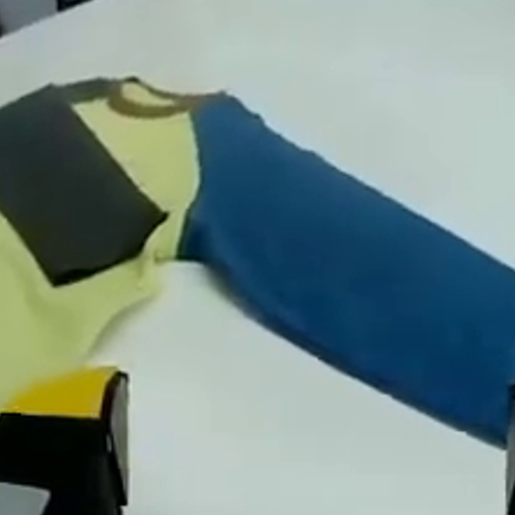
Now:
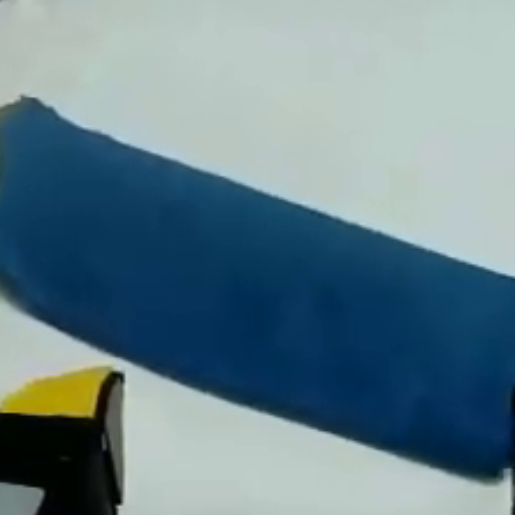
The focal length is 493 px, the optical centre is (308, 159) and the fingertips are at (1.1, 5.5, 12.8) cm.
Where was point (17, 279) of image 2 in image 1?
[248, 285]
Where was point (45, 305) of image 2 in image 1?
[282, 318]
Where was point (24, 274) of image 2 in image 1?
[255, 282]
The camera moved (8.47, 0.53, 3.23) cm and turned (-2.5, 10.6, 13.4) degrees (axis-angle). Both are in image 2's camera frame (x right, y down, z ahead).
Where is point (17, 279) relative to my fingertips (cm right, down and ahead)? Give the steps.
Same point in image 1: (248, 285)
Lens distortion: too large to triangulate
Depth by eye ≈ 21.6 cm
Right of the camera ≈ -15.0 cm
Down from the camera ≈ 6.2 cm
From the fingertips = (right, down, depth) - fingertips = (-15.0, 6.2, 21.6) - (1.1, 5.5, 12.8) = (-16.1, 0.7, 8.8) cm
Between the fingers? no
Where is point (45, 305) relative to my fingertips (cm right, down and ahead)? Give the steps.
Same point in image 1: (282, 318)
Lens distortion: too large to triangulate
Depth by eye ≈ 20.5 cm
Right of the camera ≈ -12.7 cm
Down from the camera ≈ 7.0 cm
From the fingertips = (right, down, depth) - fingertips = (-12.7, 7.0, 20.5) - (1.1, 5.5, 12.8) = (-13.8, 1.5, 7.7) cm
Between the fingers? no
